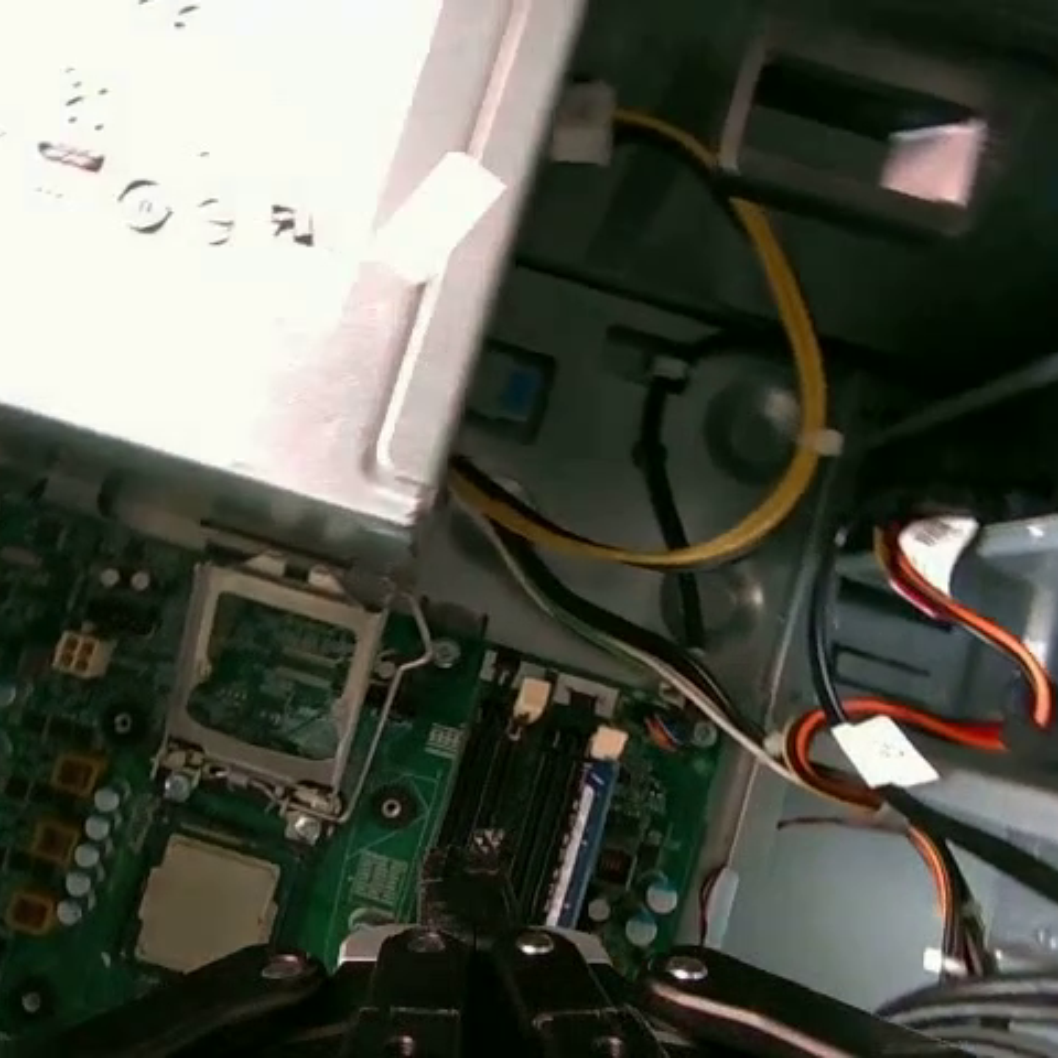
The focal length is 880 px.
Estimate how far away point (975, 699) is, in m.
0.239
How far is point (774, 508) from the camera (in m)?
0.182
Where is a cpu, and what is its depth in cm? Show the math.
Position in the image: (210, 900)
Edges: (145, 893), (272, 928)
Size in pixels = sqrt((272 - 145)^2 + (928 - 893)^2) = 132 px
Real size ≈ 3.4 cm
Depth = focal length * real size / size in pixels = 880 * 3.4 / 132 = 22.7 cm
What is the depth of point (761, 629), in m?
0.246
